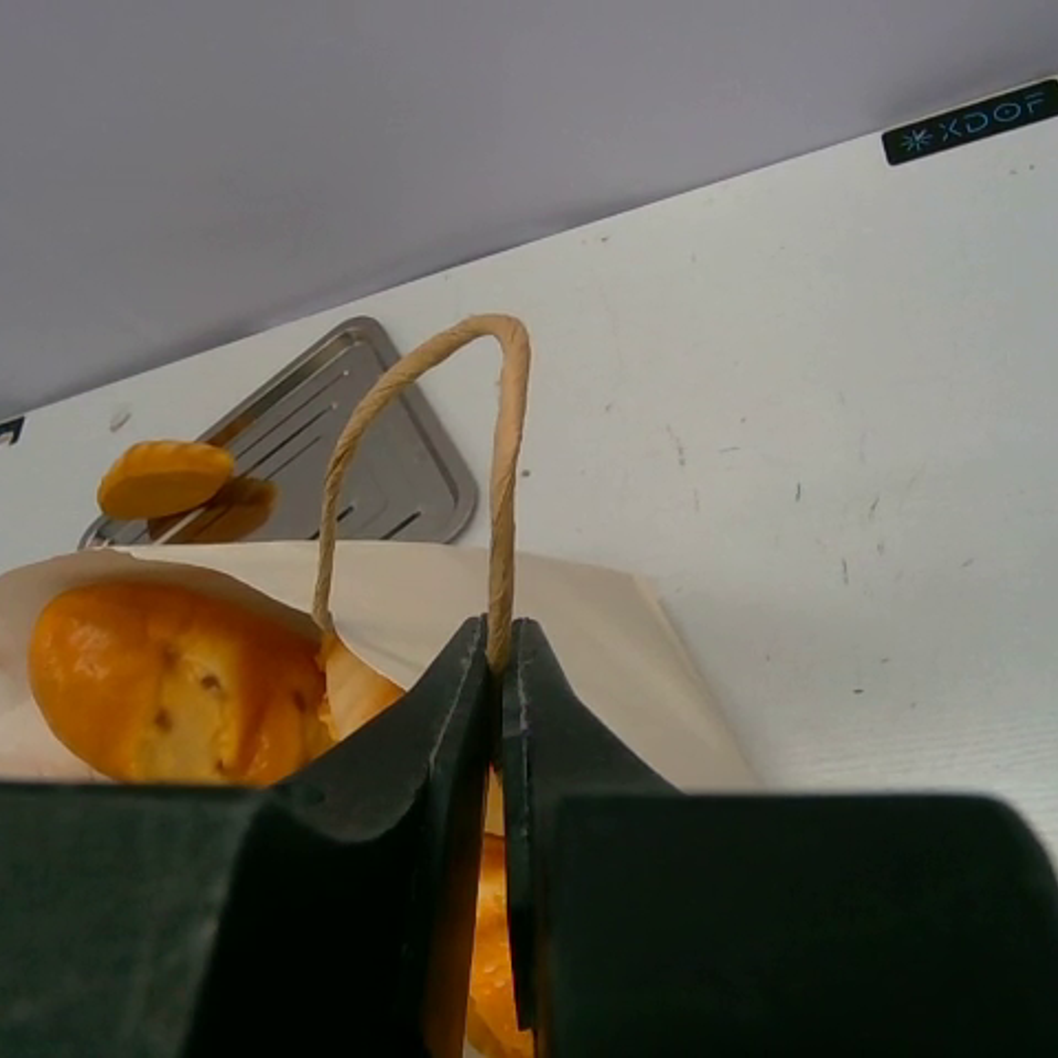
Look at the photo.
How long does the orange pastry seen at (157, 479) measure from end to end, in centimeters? 10.0 centimeters.
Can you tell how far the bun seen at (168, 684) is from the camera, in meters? The depth is 0.318 meters.
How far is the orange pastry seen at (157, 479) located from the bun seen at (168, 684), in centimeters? Around 42.9 centimeters, point to point.
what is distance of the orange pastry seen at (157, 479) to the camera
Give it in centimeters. It's roughly 69.7 centimeters from the lens.
